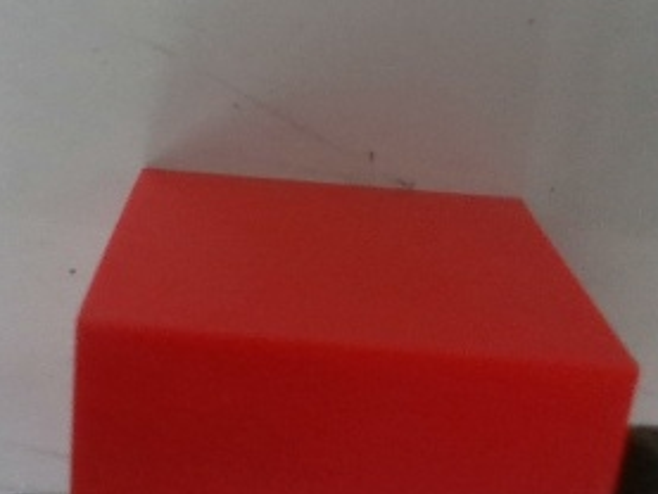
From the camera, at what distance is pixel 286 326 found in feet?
0.341

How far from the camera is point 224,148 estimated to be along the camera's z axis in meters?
0.149

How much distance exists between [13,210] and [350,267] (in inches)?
2.20

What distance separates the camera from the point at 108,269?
11.2cm

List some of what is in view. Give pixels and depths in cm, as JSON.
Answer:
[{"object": "red cube", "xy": [348, 383], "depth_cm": 10.3}]

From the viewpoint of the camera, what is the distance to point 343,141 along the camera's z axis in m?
0.150

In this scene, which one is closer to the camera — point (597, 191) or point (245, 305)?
point (245, 305)

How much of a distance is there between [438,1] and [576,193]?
1.31 inches

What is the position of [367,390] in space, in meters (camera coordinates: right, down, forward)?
(0.004, 0.014, 0.104)

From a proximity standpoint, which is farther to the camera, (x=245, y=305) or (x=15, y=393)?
(x=15, y=393)

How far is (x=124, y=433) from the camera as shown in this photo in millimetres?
104

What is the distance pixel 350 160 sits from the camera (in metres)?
0.151

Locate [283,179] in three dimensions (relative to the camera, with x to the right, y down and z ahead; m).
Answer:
(-0.006, -0.010, 0.151)

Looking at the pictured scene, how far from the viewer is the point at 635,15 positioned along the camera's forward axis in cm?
14.6

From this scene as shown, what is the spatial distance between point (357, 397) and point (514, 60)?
0.062 metres

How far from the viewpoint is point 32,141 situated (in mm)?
147

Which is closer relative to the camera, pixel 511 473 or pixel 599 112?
pixel 511 473

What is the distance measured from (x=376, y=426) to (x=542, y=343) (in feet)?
0.061
